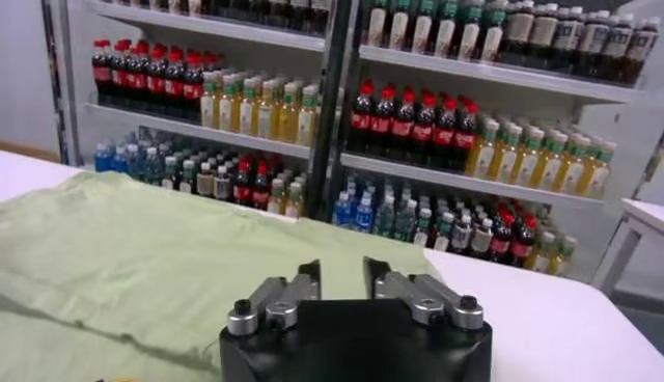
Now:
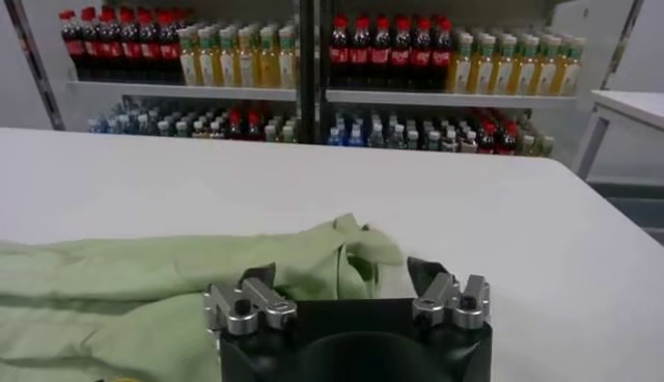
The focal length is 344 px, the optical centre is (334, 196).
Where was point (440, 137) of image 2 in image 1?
[454, 219]
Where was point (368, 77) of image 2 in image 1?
[387, 147]
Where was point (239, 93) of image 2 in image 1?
[253, 143]
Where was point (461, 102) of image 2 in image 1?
[479, 187]
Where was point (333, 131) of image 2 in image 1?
[342, 195]
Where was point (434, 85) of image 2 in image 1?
[453, 166]
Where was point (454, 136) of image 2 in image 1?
[469, 221]
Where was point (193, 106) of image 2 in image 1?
[205, 146]
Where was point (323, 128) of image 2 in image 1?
[333, 187]
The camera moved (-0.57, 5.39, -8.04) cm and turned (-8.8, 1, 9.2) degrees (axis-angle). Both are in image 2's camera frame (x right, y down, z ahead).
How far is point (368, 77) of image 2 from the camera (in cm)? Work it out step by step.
Match in image 1: (387, 147)
Lens distortion: small
Corrected for the turn = (387, 147) rotated by (8.8, -1, -9.2) degrees = (370, 84)
Disparity in y = 84 − 77 = 7 px, too small to triangulate
Depth ≈ 124.2 cm
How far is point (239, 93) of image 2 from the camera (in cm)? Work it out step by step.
Match in image 1: (253, 143)
Lens distortion: small
Corrected for the turn = (253, 143) rotated by (8.8, -1, -9.2) degrees = (232, 102)
Disparity in y = 102 − 93 = 9 px, too small to triangulate
Depth ≈ 125.4 cm
